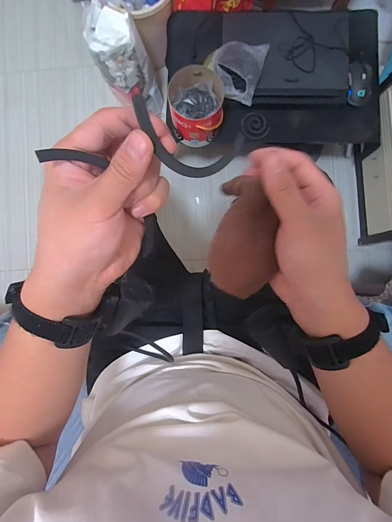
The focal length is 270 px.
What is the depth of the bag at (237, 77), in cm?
72.5
